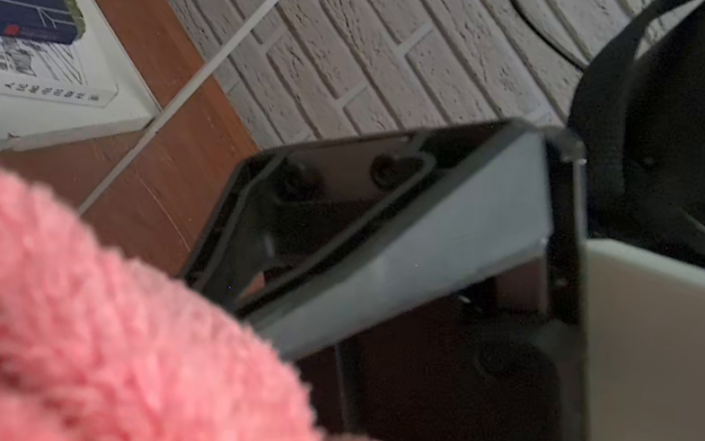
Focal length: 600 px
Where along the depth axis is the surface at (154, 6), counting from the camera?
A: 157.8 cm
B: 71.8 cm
B: 71.8 cm
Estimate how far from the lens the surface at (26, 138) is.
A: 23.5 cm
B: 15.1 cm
A: 23.5 cm
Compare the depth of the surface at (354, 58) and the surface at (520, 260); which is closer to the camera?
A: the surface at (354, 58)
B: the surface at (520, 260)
B: the surface at (520, 260)
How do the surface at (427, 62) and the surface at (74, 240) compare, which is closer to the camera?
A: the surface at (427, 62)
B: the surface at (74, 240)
B: the surface at (74, 240)
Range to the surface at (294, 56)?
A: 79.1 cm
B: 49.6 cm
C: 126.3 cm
A: 79.1 cm
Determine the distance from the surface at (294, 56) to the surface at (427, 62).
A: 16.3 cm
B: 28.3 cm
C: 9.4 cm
A: 16.3 cm
